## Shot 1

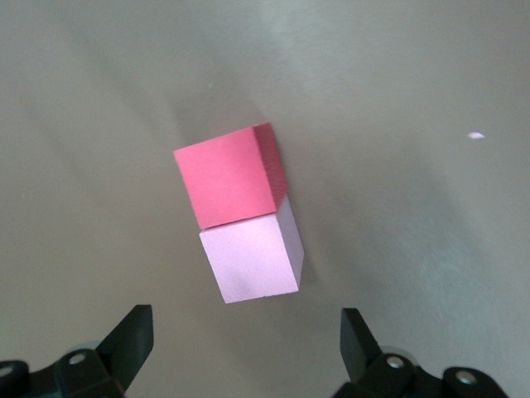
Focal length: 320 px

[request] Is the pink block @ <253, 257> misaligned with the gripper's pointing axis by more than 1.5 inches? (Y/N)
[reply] N.
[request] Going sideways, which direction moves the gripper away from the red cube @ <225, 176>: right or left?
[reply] Right.
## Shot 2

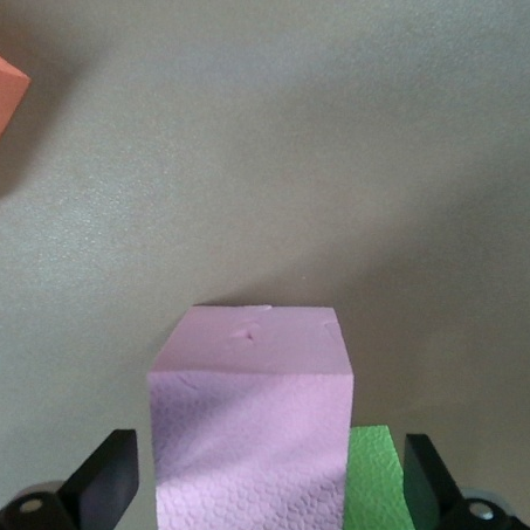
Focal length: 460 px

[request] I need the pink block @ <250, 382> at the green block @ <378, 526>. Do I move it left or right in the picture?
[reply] Right.
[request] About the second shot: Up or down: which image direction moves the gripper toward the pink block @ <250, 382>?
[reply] Up.
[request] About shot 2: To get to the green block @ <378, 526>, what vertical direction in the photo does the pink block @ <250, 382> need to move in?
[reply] Down.
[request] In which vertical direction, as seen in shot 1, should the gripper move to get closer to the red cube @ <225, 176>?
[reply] Up.
